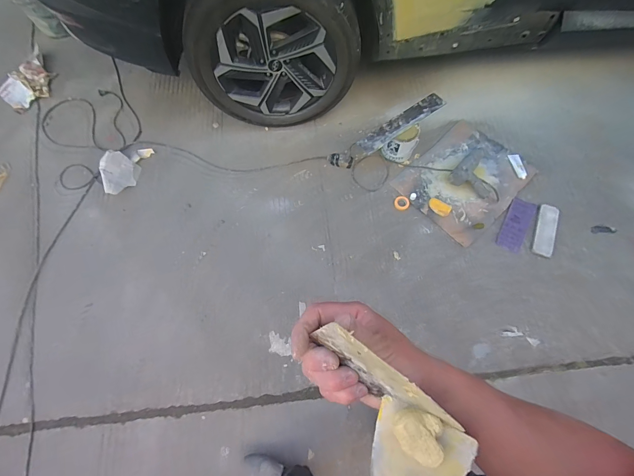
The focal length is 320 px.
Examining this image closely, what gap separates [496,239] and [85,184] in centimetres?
190.0

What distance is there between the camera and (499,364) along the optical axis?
3.925ft

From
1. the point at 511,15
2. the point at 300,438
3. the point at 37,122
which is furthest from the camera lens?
the point at 37,122

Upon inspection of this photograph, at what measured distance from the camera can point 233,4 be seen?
1097mm

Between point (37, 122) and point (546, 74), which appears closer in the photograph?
point (546, 74)

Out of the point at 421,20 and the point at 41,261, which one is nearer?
the point at 421,20

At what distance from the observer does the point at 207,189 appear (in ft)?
5.021

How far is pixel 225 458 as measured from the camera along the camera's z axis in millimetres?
1132

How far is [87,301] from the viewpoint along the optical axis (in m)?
1.305

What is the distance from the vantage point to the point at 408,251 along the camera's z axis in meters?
1.387

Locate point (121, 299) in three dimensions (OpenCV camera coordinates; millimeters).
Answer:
(-813, 256, 1309)

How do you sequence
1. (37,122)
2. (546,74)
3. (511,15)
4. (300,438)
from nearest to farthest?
(300,438)
(511,15)
(546,74)
(37,122)

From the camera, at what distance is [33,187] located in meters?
1.516

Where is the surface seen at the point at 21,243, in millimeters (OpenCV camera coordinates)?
(-1392, 26, 1482)

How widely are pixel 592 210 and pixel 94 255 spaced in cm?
220.9

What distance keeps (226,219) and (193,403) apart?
30.13 inches

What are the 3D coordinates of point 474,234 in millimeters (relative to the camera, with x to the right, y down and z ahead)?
(690, -15, 1391)

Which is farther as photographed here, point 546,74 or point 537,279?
point 546,74

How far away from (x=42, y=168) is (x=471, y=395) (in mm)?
2019

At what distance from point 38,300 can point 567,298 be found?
221.6cm

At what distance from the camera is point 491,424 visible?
270 mm

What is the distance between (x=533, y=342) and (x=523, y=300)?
16.5cm

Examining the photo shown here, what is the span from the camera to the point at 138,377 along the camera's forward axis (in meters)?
1.234
